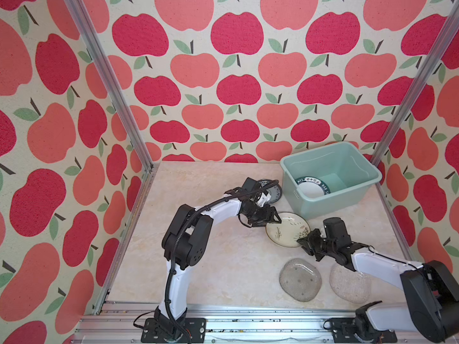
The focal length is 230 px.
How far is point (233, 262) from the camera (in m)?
0.91
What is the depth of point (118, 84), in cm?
93.5
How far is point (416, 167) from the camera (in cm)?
95.7
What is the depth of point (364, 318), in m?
0.67
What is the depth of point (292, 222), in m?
0.97
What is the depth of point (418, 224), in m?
0.93
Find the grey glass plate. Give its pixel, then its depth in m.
(300, 279), 0.867 m
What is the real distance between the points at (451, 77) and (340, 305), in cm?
86.5
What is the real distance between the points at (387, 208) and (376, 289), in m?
0.43
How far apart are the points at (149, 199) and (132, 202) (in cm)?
10.3
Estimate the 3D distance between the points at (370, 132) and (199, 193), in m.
0.88
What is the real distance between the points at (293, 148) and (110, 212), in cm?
87.7
